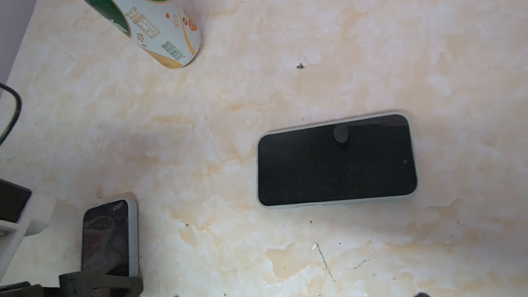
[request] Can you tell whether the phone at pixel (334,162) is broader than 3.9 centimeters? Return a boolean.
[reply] True
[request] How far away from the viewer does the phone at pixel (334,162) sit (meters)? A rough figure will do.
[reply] About 0.22 meters from the camera.
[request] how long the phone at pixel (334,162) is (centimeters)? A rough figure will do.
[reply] Roughly 15 centimeters.
